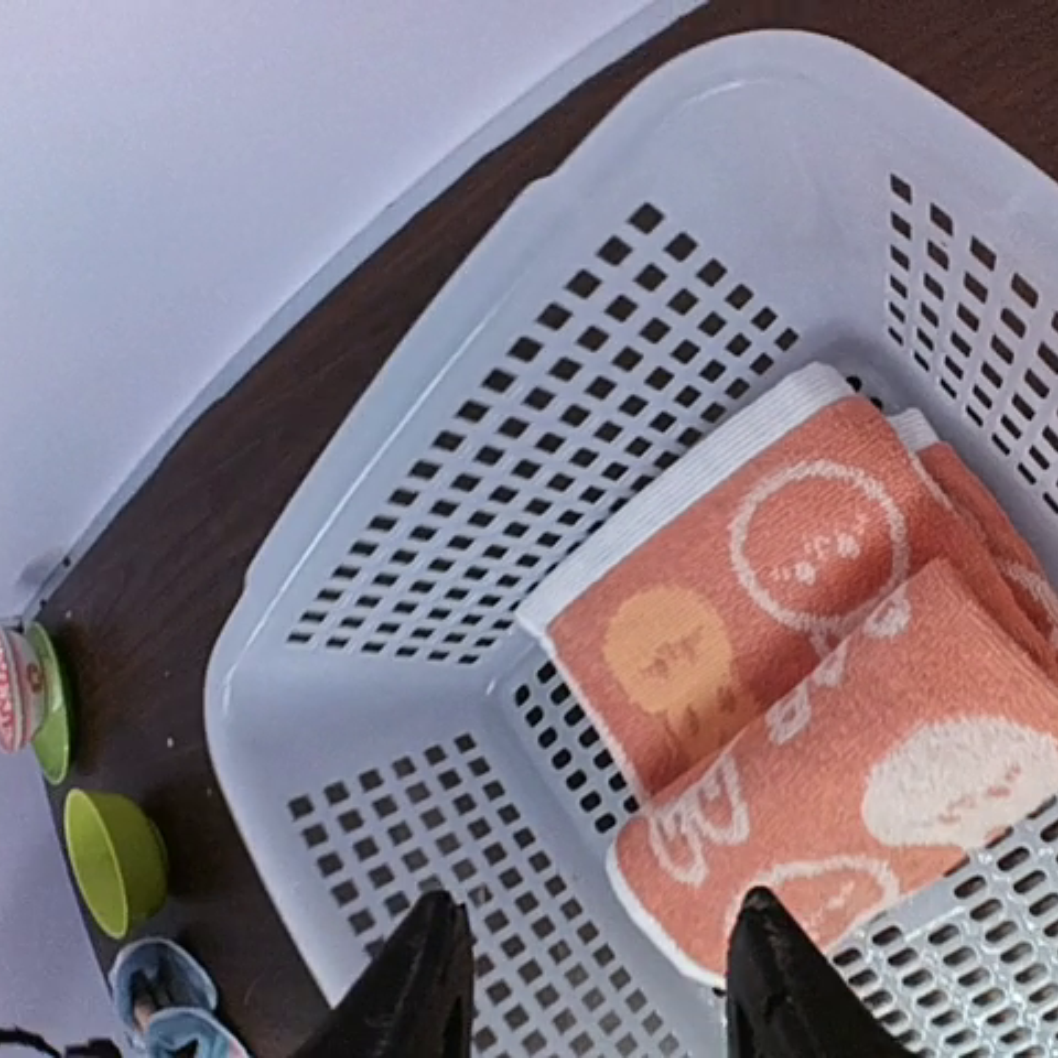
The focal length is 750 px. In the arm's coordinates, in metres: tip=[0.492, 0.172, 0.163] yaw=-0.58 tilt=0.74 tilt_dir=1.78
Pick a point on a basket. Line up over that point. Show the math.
Basket: pixel (419, 441)
Going straight down, the gripper lands at: (802, 771)
Error right in the image ≈ -0.079 m
Error up in the image ≈ 0.082 m
Image right, in the arm's axes = (cos(yaw), sin(yaw)) = (cos(-0.58), sin(-0.58)) = (0.836, -0.548)
Image up, in the arm's axes = (-sin(yaw), cos(yaw)) = (0.548, 0.836)
Move = error right × image right + error up × image up = -0.079 × (0.836, -0.548) + 0.082 × (0.548, 0.836) = (-0.021, 0.112) m
Target = tip + move = (0.492, 0.172) + (-0.021, 0.112) = (0.471, 0.284) m
Distance to move = √((-0.021)² + 0.112²) = 0.114 m
Lined up before moving (within 0.02 m)? 0.114 ≥ 0.02, so no
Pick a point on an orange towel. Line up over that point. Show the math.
Orange towel: pixel (838, 706)
Going straight down, the gripper lands at: (802, 771)
Error right in the image ≈ 0.008 m
Error up in the image ≈ 0.016 m
Image right, in the arm's axes = (cos(yaw), sin(yaw)) = (cos(-0.58), sin(-0.58)) = (0.836, -0.548)
Image up, in the arm's axes = (-sin(yaw), cos(yaw)) = (0.548, 0.836)
Move = error right × image right + error up × image up = 0.008 × (0.836, -0.548) + 0.016 × (0.548, 0.836) = (0.015, 0.009) m
Target = tip + move = (0.492, 0.172) + (0.015, 0.009) = (0.507, 0.181) m
Distance to move = √(0.015² + 0.009²) = 0.017 m
Lined up before moving (within 0.02 m)? 0.017 < 0.02, so yes
